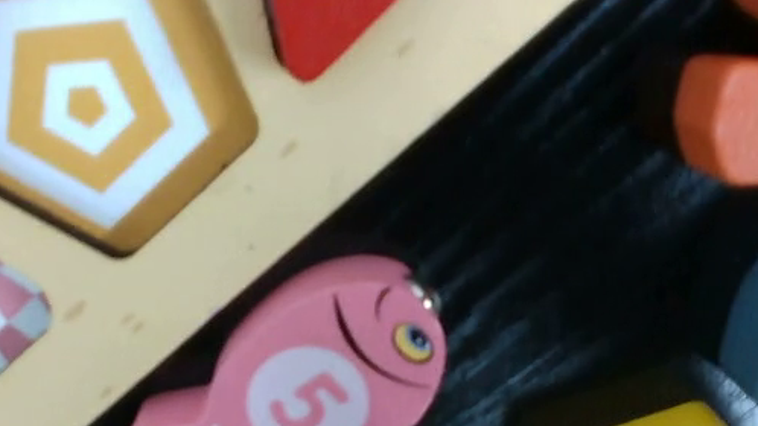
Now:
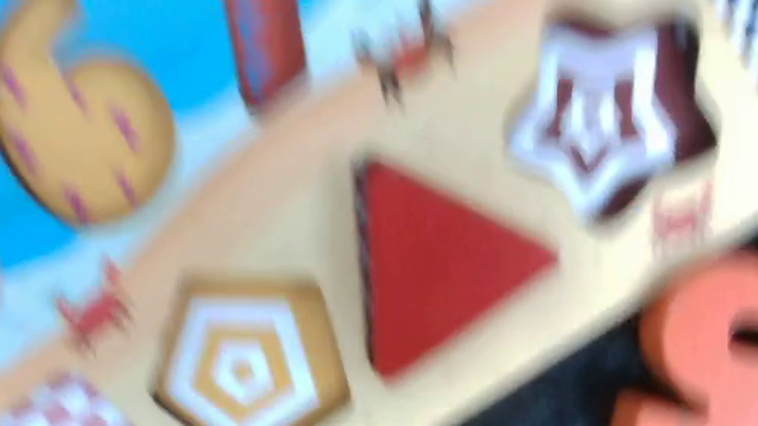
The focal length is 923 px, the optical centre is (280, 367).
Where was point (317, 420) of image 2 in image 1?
[211, 167]
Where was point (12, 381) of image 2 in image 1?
out of view
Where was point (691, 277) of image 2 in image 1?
out of view
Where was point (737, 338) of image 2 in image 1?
out of view
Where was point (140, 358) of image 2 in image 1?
out of view
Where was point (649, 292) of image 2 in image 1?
out of view
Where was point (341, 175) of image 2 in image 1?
out of view
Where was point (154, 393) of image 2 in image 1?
out of view
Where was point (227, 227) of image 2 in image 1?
out of view
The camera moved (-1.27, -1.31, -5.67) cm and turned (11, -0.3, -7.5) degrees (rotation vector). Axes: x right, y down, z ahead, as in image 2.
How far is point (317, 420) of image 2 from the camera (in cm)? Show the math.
Same point in image 1: (211, 167)
Lens distortion: small
With the camera's turn undone = (211, 167) rotated by (-11, 0.3, 7.5) degrees = (232, 340)
Parallax in x = 232 - 317 = -85 px
Pixels from centre = 232 - 280 = -48 px
Depth = (focal length × move right - pixels from centre × move ahead) / parallax = (923 × (-1.27) - (-48) × (-5.67)) / (-85) = (-1172.21 - 272.16) / (-85) = -1444.37 / (-85) = 17.0 cm
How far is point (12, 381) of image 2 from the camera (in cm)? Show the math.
Same point in image 1: out of view, so can't triangulate
Depth ≈ 17.2 cm
